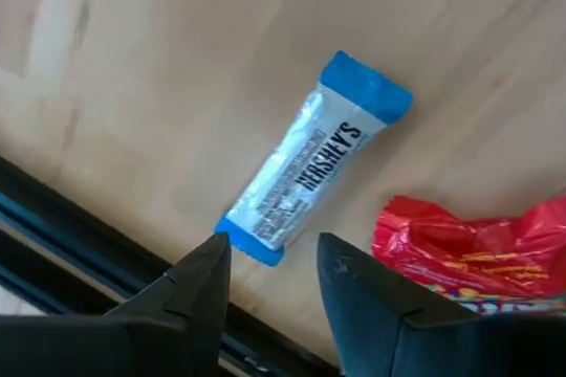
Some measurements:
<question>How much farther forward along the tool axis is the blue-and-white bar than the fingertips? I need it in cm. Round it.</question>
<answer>Around 3 centimeters to go.</answer>
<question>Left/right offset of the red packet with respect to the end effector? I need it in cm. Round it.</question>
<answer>8 centimeters right, roughly.</answer>
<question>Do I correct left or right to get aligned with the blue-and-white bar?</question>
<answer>The answer is right.</answer>
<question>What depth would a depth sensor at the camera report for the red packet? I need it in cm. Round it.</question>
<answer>Around 12 centimeters.</answer>
